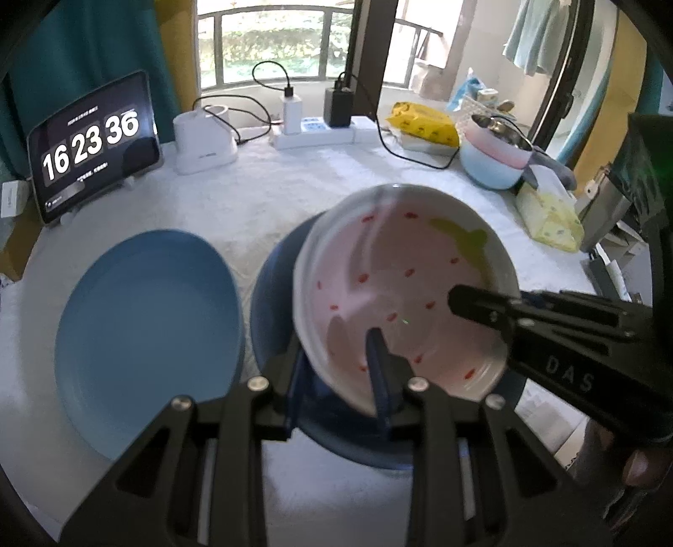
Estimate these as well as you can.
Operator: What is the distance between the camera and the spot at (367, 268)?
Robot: Around 16.0 cm.
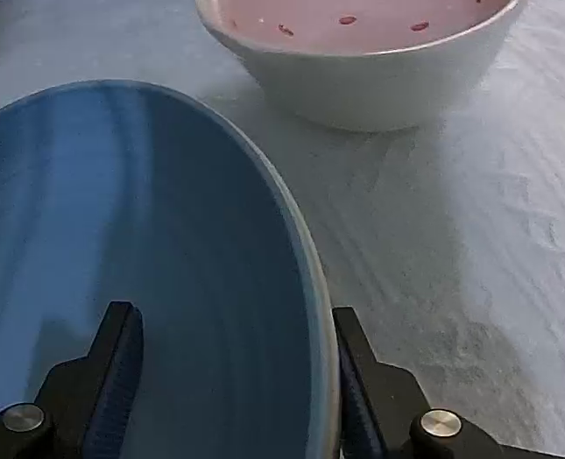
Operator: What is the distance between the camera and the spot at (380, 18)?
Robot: Around 21.7 cm.
